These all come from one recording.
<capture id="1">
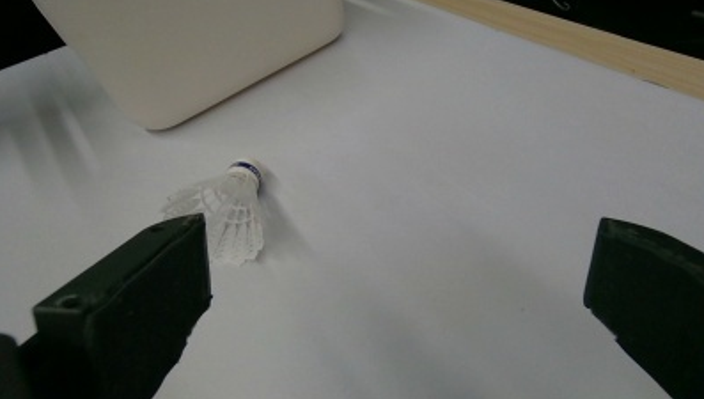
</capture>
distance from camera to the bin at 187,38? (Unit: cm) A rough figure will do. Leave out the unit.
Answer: 31
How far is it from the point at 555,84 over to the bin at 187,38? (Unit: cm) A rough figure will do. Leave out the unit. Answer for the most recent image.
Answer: 31
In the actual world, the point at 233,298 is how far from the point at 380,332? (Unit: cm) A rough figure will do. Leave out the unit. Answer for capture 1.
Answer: 9
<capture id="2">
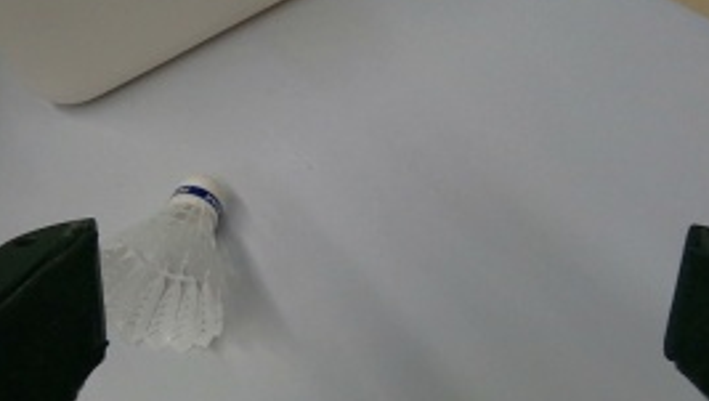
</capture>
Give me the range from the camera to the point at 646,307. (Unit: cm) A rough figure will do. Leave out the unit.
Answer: 25
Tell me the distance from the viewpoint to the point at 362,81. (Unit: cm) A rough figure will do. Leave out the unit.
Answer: 34
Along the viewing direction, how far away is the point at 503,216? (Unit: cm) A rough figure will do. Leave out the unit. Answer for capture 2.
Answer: 28
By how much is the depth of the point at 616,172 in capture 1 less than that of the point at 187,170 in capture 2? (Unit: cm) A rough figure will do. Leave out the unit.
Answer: 5
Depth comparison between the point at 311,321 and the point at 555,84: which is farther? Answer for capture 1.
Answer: point at 555,84
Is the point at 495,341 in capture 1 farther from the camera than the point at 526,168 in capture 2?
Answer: nope
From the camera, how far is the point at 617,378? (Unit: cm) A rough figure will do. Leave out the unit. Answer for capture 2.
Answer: 23
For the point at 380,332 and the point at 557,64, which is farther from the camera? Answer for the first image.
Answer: point at 557,64
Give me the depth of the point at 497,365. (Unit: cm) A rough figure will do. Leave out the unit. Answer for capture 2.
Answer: 24
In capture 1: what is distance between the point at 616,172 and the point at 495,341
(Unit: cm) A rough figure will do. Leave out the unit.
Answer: 15
